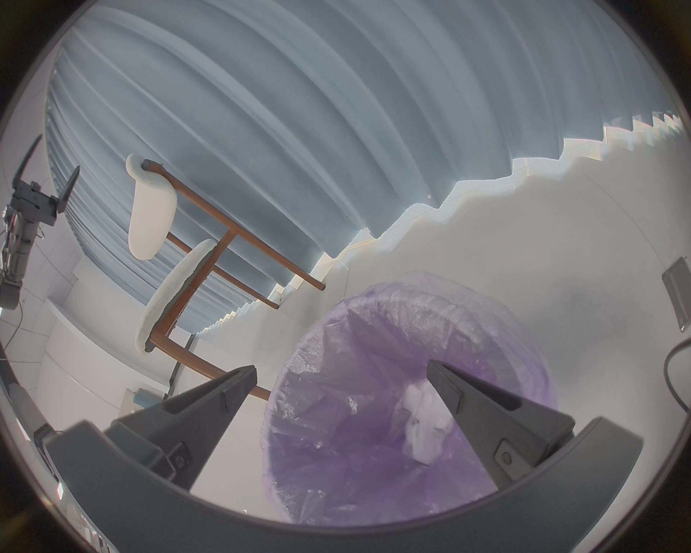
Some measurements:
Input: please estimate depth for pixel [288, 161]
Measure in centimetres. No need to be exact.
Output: Roughly 52 cm from the viewpoint.
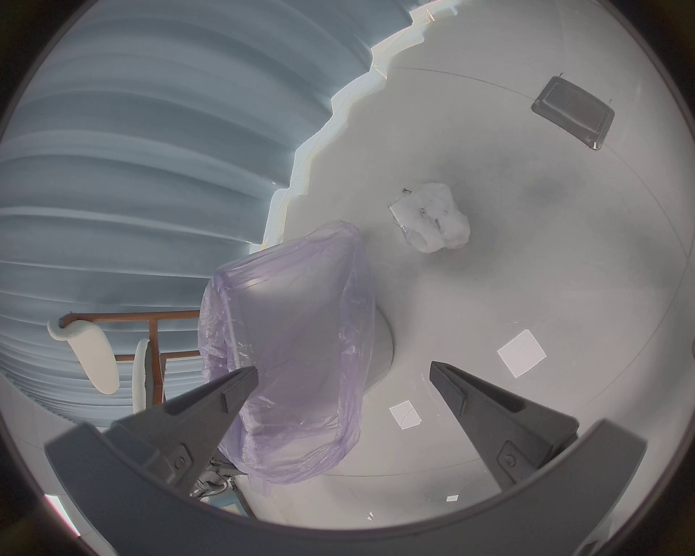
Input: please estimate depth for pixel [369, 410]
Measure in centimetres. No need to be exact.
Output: Roughly 31 cm from the viewpoint.
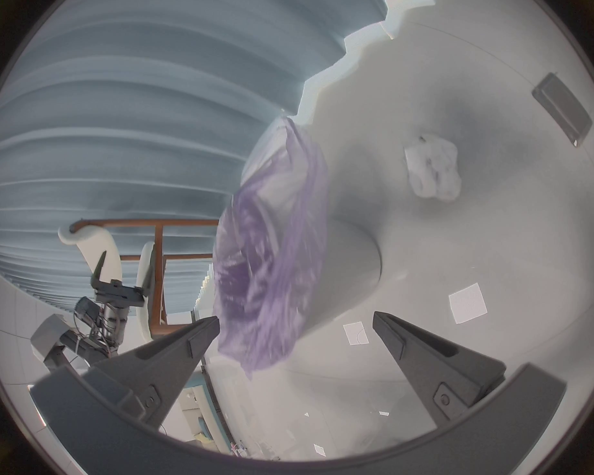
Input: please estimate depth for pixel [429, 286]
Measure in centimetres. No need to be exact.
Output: Roughly 22 cm from the viewpoint.
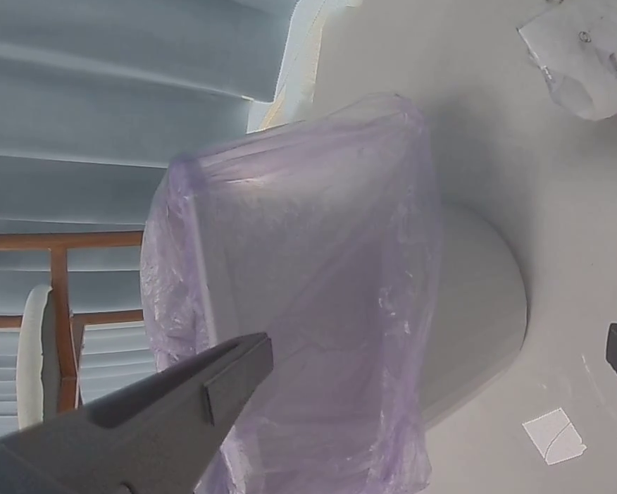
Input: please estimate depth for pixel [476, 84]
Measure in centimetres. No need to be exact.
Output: Roughly 29 cm from the viewpoint.
